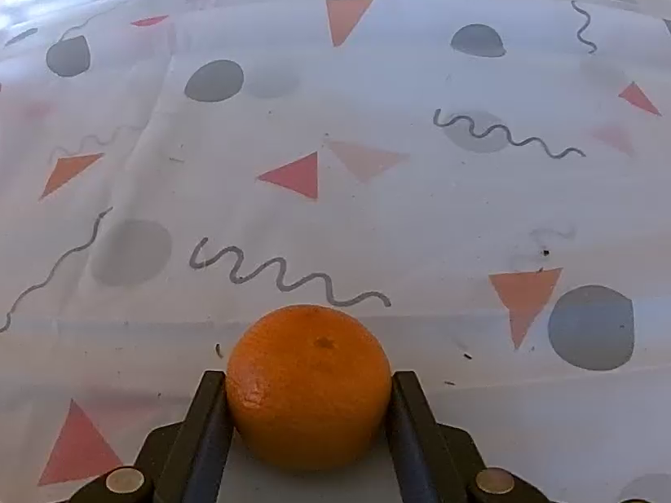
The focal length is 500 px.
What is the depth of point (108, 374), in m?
0.133
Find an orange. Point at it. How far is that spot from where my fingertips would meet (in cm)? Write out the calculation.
Where the fingertips would meet: pixel (310, 388), depth ≈ 12.9 cm
Orange: pixel (307, 372), depth ≈ 10.1 cm
Forward = object depth − fingertip depth = 10.1 − 12.9 = -2.8 cm
Right of the fingertips ≈ -0.1 cm
Down from the fingertips ≈ -1.1 cm
Distance = √(forward² + right² + down²) = √((-2.8)² + (-0.1)² + (-1.1)²) = 3.0 cm
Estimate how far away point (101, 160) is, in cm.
20.7
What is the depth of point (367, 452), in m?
0.113
